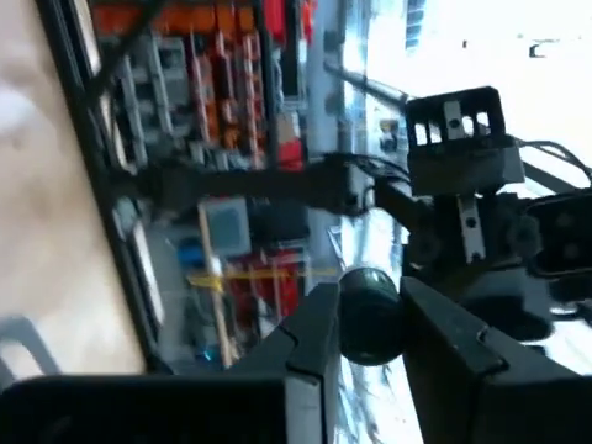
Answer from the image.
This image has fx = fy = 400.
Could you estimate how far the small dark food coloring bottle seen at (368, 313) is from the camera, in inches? 3.6
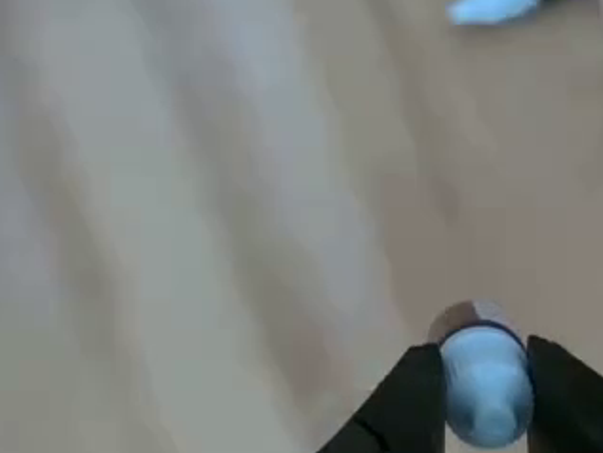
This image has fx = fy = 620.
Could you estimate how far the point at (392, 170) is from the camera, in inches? 7.5
